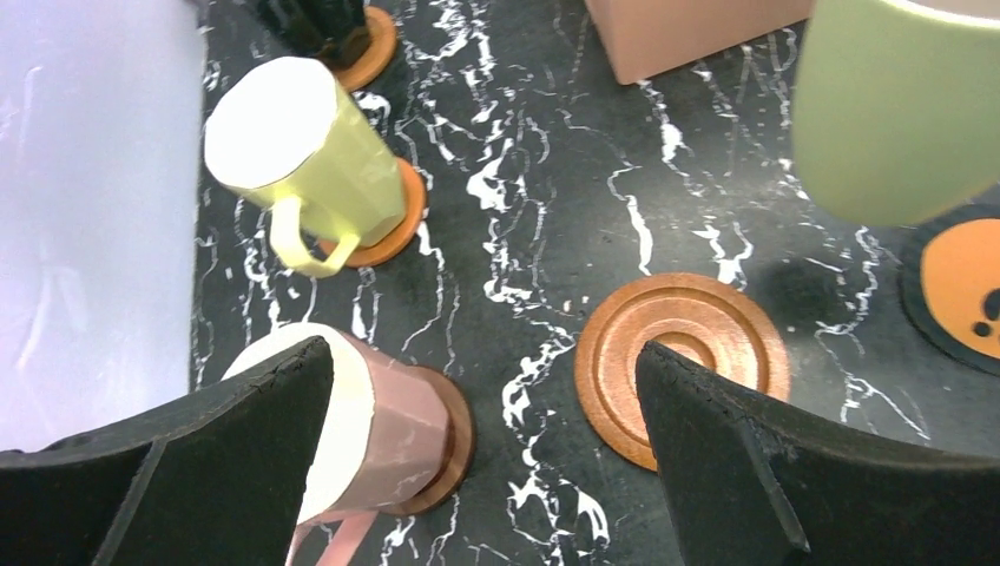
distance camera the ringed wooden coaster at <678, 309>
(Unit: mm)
285
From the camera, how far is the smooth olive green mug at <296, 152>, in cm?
25.9
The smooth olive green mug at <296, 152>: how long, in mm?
123
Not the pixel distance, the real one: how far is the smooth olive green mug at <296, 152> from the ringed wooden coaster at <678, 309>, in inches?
8.7
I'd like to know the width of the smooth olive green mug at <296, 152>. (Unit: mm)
76
